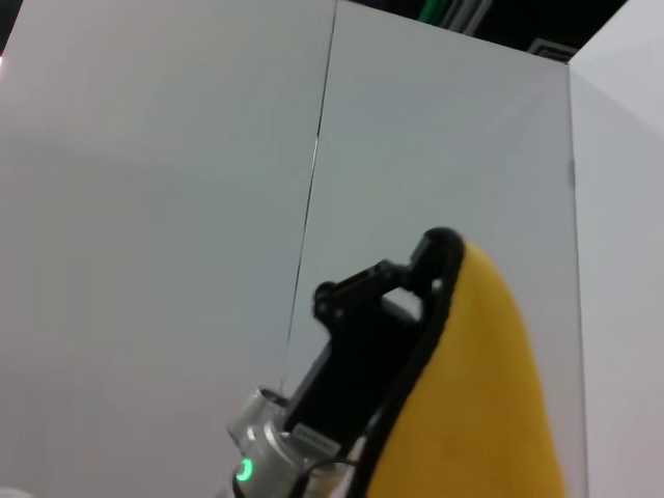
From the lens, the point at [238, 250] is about 78.2 cm away.
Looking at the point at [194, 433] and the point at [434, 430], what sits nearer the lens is the point at [434, 430].
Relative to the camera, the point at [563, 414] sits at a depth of 83.6 cm.
